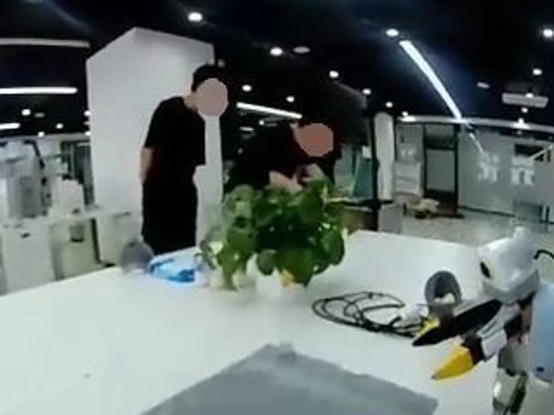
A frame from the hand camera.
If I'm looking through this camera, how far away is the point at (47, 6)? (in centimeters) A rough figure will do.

276

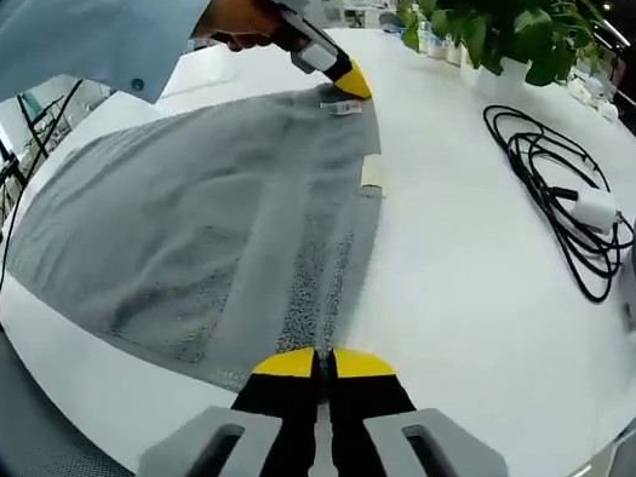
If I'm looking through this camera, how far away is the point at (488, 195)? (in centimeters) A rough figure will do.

19

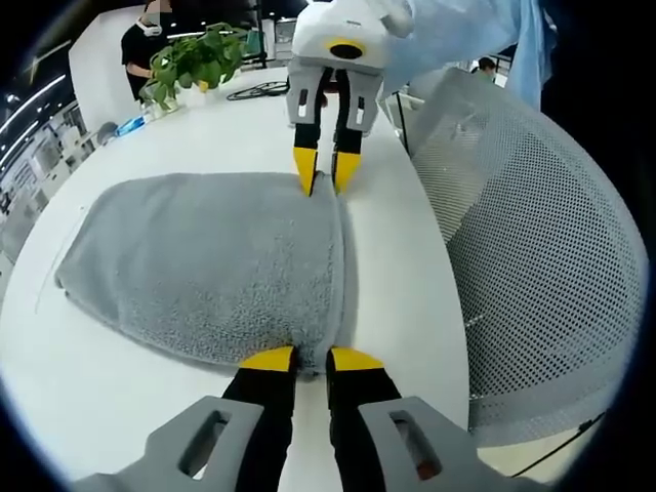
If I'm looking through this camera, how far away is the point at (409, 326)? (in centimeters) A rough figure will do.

13

